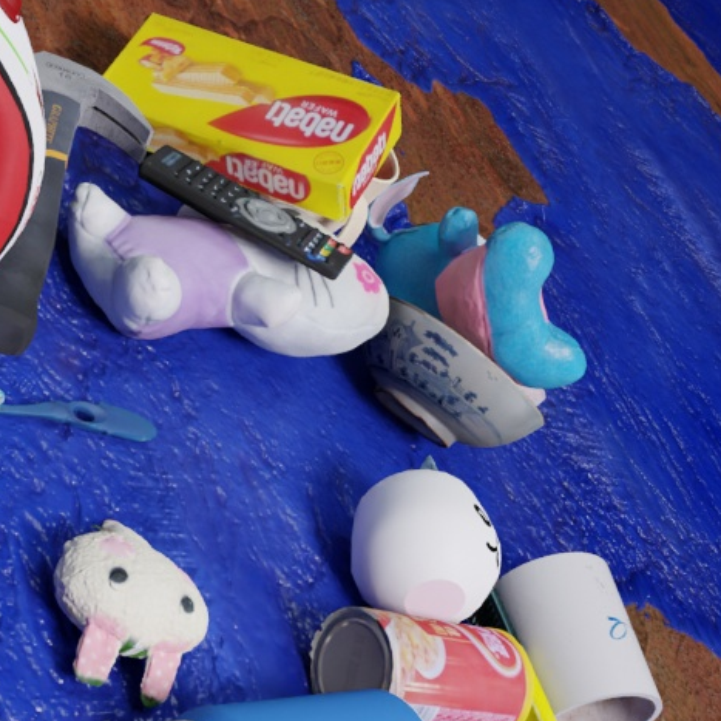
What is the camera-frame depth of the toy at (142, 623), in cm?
71.7
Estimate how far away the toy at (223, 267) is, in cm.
91.0
